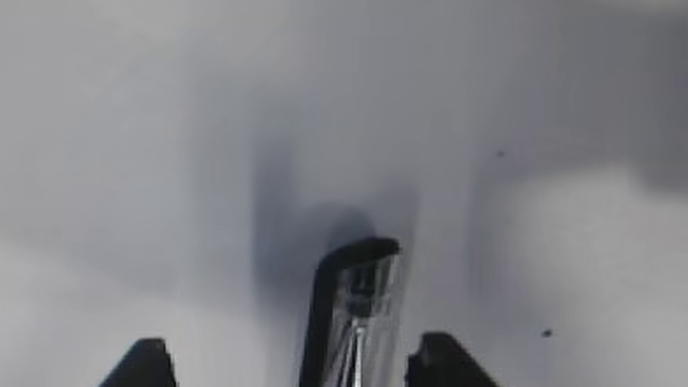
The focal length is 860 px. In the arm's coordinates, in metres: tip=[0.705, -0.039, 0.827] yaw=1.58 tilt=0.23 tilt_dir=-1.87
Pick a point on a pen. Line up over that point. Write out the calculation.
Pen: at (347, 372)
Where the gripper would land: (312, 288)
Error right in the image ~ 0.006 m
Error up in the image ~ -0.013 m
Image right, in the arm's axes = (cos(yaw), sin(yaw)) = (cos(1.58), sin(1.58)) = (-0.009, 1.000)
Image up, in the arm's axes = (-sin(yaw), cos(yaw)) = (-1.000, -0.009)
Move = error right * image right + error up * image up = 0.006 * (-0.009, 1.000) + (-0.013) * (-1.000, -0.009) = (0.013, 0.006) m
New position = tip + move = (0.705, -0.039) + (0.013, 0.006) = (0.718, -0.033) m
Length of the move = sqrt(0.013**2 + 0.006**2) = 0.014 m
Lined up before the move (within 0.02 m)? 0.014 < 0.02, so yes
